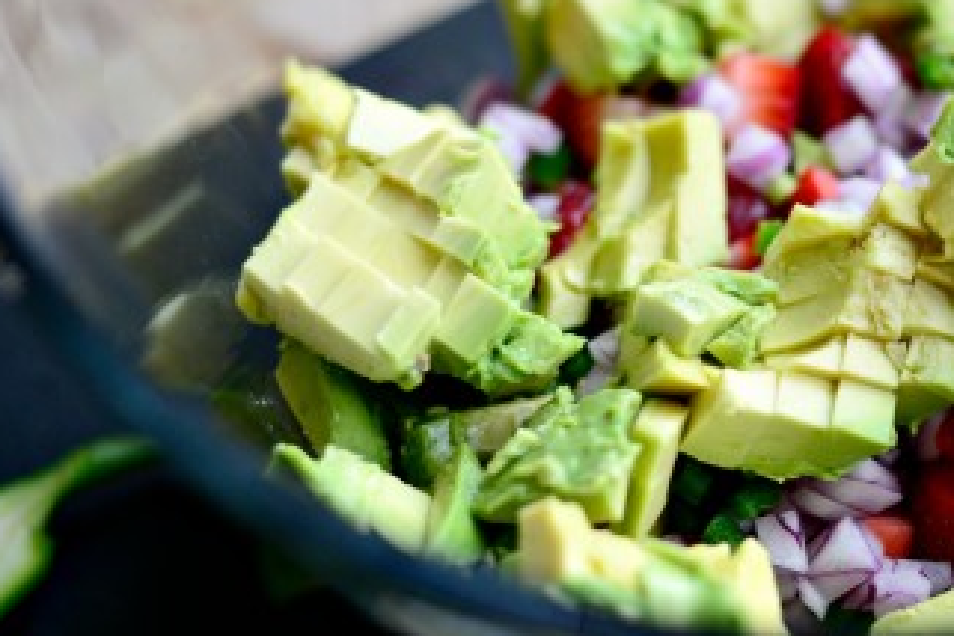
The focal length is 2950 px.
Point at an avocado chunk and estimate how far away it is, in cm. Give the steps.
Position in the image: (402, 248)
Edge pixels: (289, 66), (530, 387)
Span in pixels = sqrt((530 - 289)^2 + (387 - 66)^2) = 401 px
Real span ≈ 4.9 cm
Distance from the camera = focal length * real span / span in pixels = 2950 * 4.9 / 401 = 36.0 cm
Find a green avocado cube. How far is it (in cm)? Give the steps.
Position in the image: (331, 402)
Edge pixels: (280, 352), (387, 462)
Span in pixels = sqrt((387 - 280)^2 + (462 - 352)^2) = 153 px
Real span ≈ 1.9 cm
Distance from the camera = focal length * real span / span in pixels = 2950 * 1.9 / 153 = 36.6 cm
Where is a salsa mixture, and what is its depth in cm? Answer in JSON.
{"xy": [800, 289], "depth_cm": 35.9}
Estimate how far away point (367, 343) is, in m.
0.350
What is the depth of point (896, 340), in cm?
35.3
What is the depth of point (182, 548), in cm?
40.3
